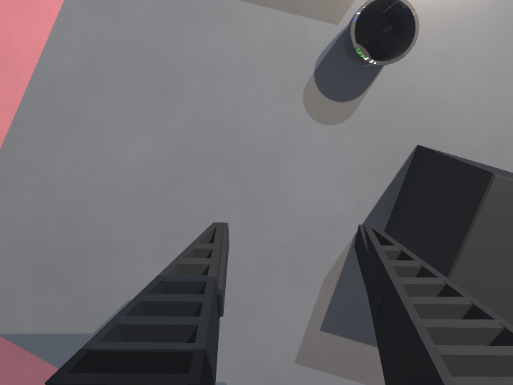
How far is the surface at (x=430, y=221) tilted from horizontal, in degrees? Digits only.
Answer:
90
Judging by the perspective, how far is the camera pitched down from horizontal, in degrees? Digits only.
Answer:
76
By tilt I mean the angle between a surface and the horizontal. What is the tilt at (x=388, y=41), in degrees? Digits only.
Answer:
0
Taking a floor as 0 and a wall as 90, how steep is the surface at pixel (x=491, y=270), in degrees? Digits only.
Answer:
0
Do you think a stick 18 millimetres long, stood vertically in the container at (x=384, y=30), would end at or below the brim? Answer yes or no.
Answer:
Yes.
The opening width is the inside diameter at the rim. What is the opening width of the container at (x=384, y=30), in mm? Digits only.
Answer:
28
